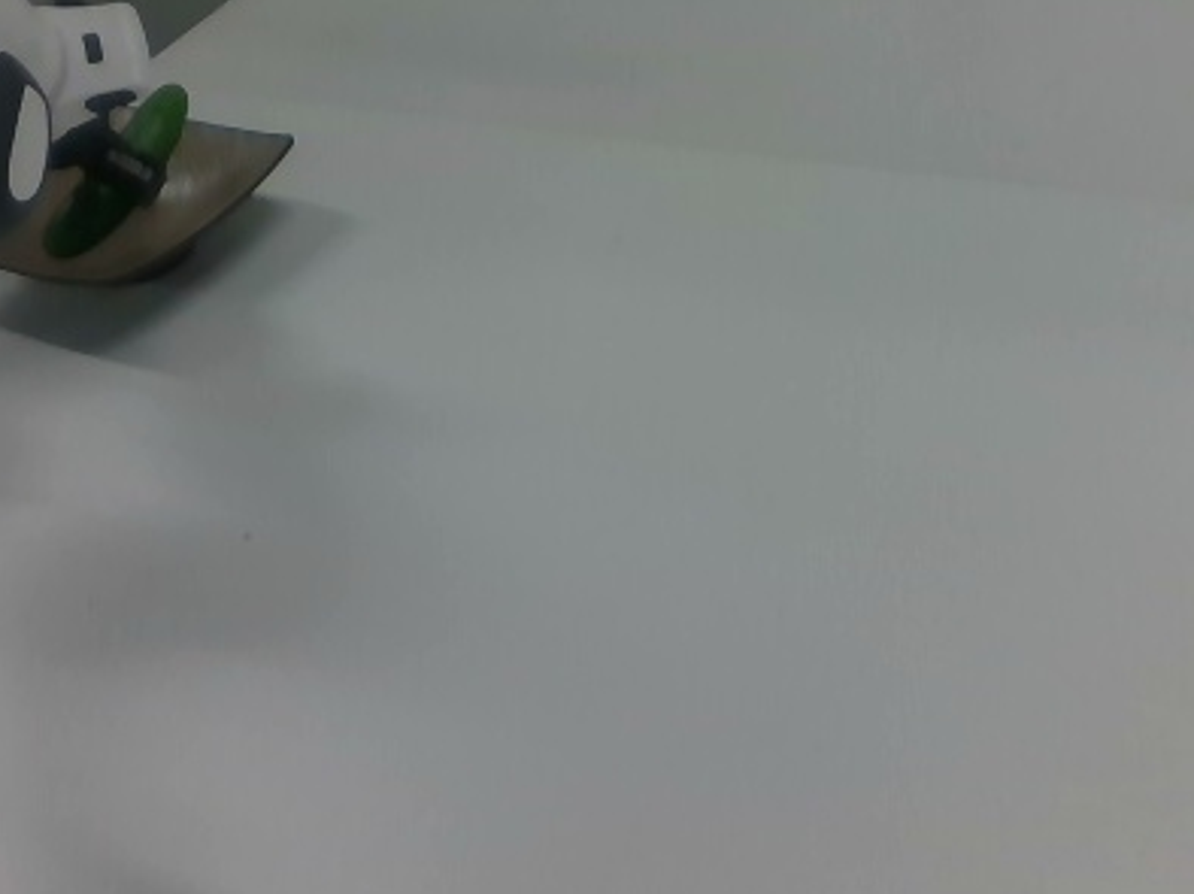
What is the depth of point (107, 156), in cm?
129.4
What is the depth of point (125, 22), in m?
1.214
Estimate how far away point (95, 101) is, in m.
1.203
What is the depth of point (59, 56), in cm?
118.7
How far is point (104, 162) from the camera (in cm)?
129.1
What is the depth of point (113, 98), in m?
1.208
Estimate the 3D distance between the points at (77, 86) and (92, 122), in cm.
6.8
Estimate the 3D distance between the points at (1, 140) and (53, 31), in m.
0.128
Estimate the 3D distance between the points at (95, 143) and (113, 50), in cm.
9.3
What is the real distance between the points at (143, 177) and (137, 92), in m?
0.101
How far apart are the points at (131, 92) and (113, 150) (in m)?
0.099
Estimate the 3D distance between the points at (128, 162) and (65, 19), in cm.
12.9
